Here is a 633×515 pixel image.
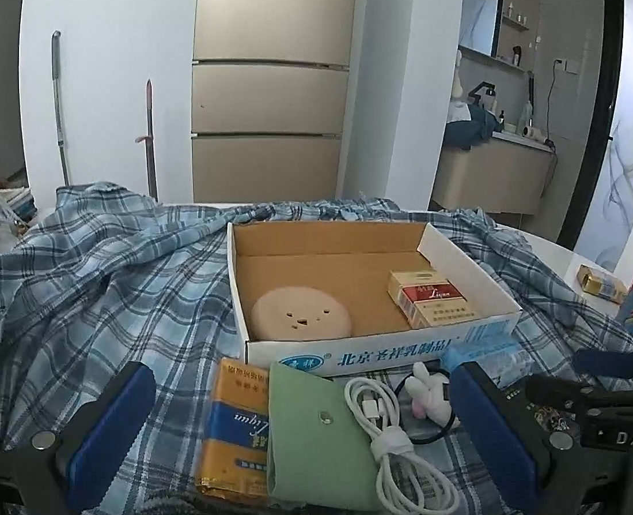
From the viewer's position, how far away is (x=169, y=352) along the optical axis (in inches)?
9.65

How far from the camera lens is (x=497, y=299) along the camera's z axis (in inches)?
12.03

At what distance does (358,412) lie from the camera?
0.204 m

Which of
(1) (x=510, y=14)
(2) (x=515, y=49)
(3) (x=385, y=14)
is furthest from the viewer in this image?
(2) (x=515, y=49)

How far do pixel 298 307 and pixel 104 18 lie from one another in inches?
65.27

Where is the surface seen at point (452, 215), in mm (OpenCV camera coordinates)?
(196, -61, 483)

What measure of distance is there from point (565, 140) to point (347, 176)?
53.87 inches

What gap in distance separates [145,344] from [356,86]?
168.9 centimetres

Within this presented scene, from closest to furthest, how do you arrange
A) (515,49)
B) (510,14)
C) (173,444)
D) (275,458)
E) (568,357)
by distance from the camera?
(275,458) → (173,444) → (568,357) → (510,14) → (515,49)

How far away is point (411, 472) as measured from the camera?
170mm

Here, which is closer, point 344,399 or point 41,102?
point 344,399

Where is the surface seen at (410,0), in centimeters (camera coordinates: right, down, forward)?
(37.6, -99.9, 108.2)

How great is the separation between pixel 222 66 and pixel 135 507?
3.736 ft

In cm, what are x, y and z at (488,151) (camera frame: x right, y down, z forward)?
(79.6, -48.6, 145.1)

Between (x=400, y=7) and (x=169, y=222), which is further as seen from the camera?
(x=400, y=7)

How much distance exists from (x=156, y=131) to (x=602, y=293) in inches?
66.69

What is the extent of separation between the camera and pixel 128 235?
0.375 m

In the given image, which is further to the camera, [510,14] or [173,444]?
[510,14]

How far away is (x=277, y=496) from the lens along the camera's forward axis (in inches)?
5.25

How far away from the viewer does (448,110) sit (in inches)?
54.13

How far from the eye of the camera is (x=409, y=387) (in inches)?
8.31

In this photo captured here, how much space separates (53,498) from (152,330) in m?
0.235

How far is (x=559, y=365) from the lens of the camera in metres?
0.269
